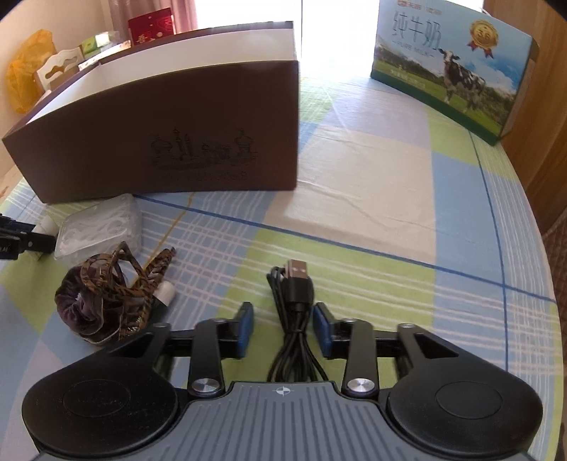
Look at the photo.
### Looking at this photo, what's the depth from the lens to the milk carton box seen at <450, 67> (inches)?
11.0 in

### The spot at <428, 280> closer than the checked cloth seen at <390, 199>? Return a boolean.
true

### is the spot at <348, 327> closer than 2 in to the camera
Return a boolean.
false

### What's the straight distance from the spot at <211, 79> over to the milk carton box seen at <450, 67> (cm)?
37.5 cm

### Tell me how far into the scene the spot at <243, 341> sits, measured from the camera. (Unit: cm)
9.4 cm

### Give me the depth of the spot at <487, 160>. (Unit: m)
0.274 m

